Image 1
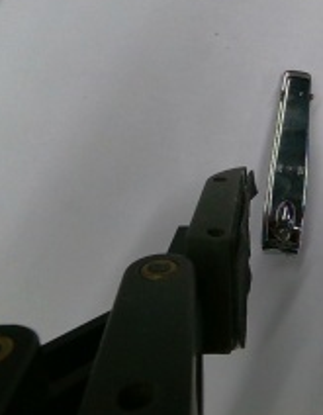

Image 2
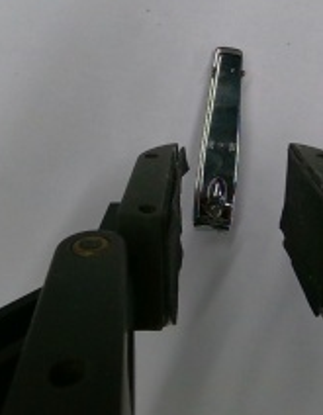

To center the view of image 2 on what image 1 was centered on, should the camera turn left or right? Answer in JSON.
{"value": "left"}
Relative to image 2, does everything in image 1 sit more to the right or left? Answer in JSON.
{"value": "right"}
